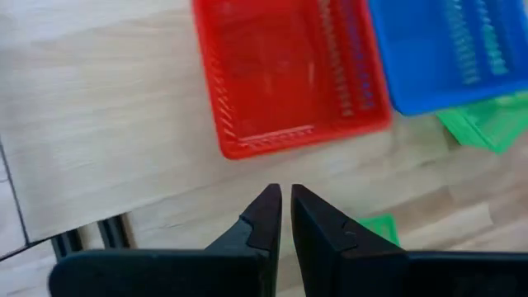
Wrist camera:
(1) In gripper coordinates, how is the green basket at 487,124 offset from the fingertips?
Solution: Right: 326 mm, then down: 43 mm, then forward: 297 mm
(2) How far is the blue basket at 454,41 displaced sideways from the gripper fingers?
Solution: Right: 162 mm
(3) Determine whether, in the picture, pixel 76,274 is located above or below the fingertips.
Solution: Below
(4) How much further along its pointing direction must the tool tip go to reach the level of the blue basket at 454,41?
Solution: About 167 mm
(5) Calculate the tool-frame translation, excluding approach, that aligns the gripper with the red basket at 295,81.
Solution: Right: 15 mm, then up: 34 mm
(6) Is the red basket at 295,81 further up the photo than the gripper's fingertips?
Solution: Yes
